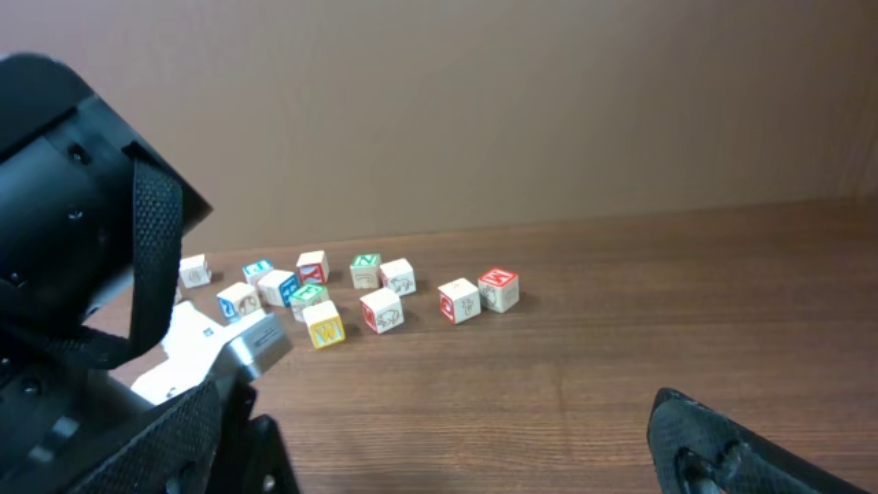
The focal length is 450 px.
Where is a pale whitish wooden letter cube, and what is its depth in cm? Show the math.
Position in the image: (382, 306)
Edge pixels: (364, 318), (400, 302)
Span in pixels = √((400 − 364)² + (318 − 302)²) = 39 px
Real span ≈ 4.0 cm
Depth = focal length × real span ÷ span in pixels = 450 × 4.0 ÷ 39 = 46.2 cm
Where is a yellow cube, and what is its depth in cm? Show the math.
Position in the image: (321, 314)
Edge pixels: (318, 305), (331, 344)
Span in pixels = √((331 − 318)² + (344 − 305)²) = 41 px
Real span ≈ 3.9 cm
Depth = focal length × real span ÷ span in pixels = 450 × 3.9 ÷ 41 = 42.8 cm
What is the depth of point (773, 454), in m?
0.07
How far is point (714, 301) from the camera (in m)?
0.42
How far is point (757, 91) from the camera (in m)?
0.53
